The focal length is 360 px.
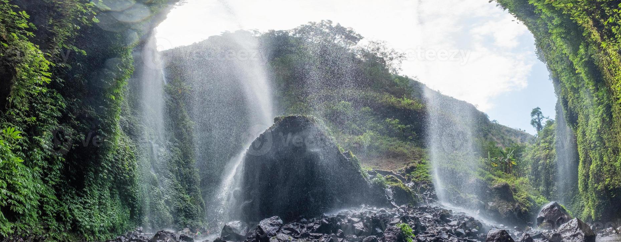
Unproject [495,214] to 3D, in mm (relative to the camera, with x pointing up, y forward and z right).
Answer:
(-5319, 20151, 10525)

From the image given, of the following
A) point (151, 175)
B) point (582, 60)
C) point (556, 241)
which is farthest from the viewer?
point (151, 175)

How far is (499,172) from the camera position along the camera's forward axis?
110 ft

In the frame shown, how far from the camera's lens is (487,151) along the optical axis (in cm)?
3893

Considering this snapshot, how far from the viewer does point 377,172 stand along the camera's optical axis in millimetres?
21776

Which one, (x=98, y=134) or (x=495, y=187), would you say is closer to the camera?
(x=98, y=134)

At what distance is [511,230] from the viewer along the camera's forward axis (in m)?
16.2

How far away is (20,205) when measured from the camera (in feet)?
26.2

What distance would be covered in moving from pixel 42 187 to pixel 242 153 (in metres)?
15.0

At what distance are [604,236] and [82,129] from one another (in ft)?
55.0

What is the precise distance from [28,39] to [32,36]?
0.13 meters

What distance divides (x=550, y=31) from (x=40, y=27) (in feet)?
54.1

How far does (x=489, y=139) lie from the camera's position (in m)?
43.9

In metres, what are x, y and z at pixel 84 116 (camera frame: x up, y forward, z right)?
(0.14, 11.36, -6.88)

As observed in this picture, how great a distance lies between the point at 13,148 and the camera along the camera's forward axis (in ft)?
26.5

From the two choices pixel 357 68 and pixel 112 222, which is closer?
pixel 112 222

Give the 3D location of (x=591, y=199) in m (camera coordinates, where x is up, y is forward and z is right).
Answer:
(-3.52, 15.79, 12.62)

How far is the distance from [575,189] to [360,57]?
99.7 ft

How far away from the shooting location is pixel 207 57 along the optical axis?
3752 cm

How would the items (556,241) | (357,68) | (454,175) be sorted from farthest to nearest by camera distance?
(357,68), (454,175), (556,241)

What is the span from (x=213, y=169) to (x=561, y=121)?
22739 mm

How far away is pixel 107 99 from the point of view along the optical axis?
1239 centimetres

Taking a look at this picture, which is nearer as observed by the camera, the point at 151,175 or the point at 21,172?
the point at 21,172
